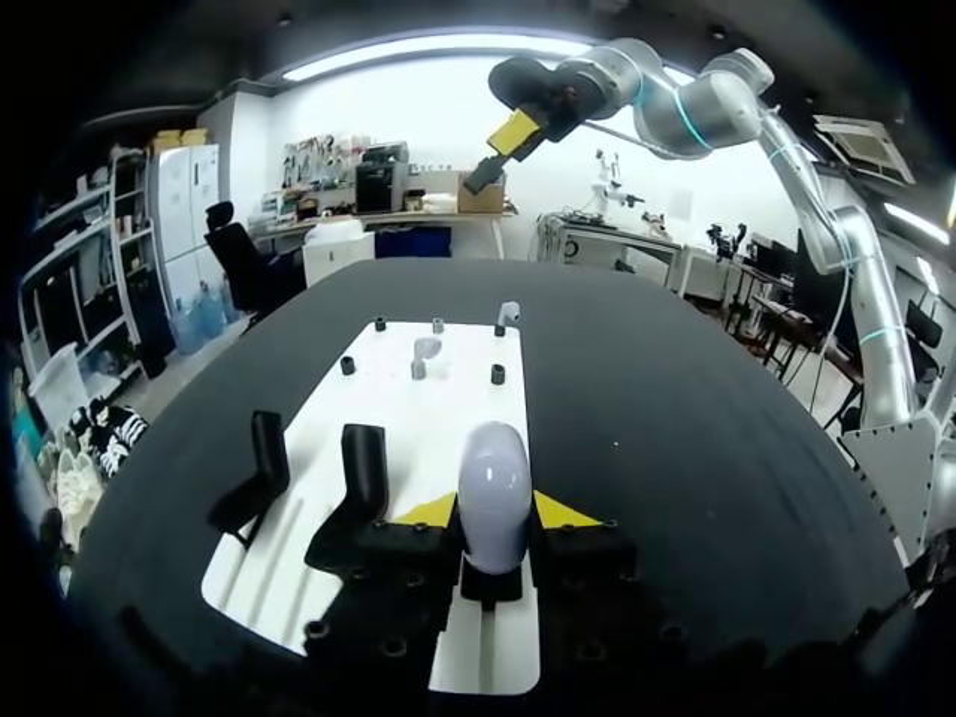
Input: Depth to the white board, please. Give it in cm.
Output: 24 centimetres.
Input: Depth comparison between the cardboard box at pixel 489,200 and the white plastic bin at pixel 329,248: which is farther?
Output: The cardboard box.
